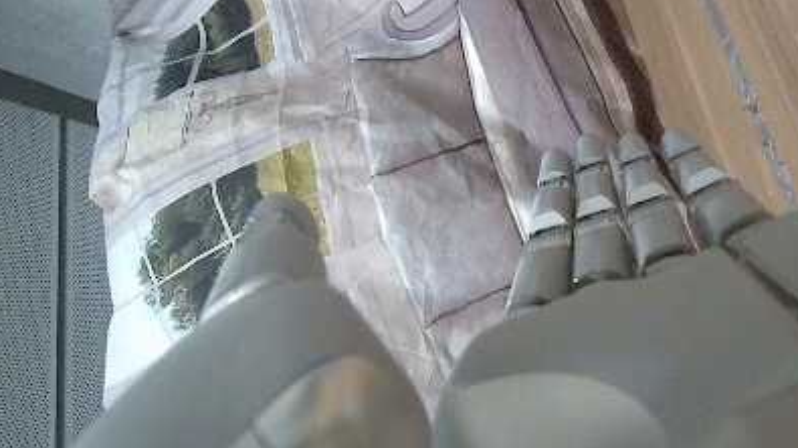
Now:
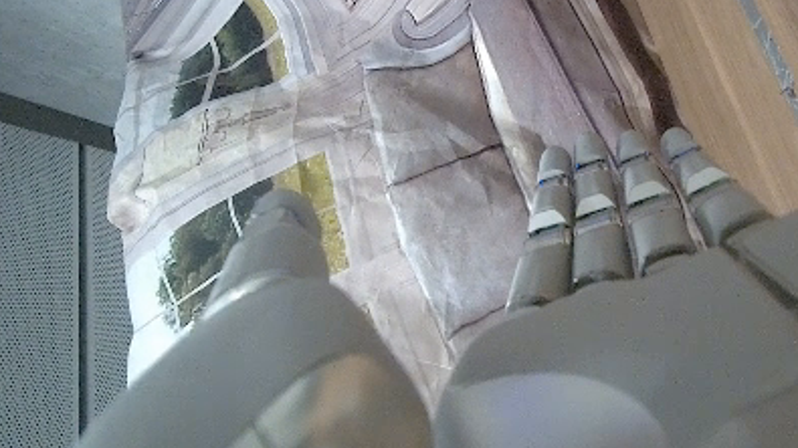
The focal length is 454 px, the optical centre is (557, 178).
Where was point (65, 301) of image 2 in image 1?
[43, 279]
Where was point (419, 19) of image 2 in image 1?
[407, 10]
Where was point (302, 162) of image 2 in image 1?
[286, 149]
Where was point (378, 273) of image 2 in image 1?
[360, 261]
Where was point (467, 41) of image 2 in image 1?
[455, 35]
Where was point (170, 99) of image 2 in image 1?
[155, 79]
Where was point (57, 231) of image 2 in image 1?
[36, 205]
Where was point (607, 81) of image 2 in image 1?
[590, 82]
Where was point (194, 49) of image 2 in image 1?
[181, 29]
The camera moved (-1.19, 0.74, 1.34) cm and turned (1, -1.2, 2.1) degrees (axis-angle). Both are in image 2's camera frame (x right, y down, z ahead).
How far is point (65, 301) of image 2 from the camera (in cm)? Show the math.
Same point in image 1: (43, 279)
Lens distortion: small, but non-square pixels can throw off triangulation
Estimated depth ~ 111.9 cm
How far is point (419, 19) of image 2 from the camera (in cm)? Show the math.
Same point in image 1: (407, 10)
Lens distortion: small, but non-square pixels can throw off triangulation
Estimated depth ~ 63.8 cm
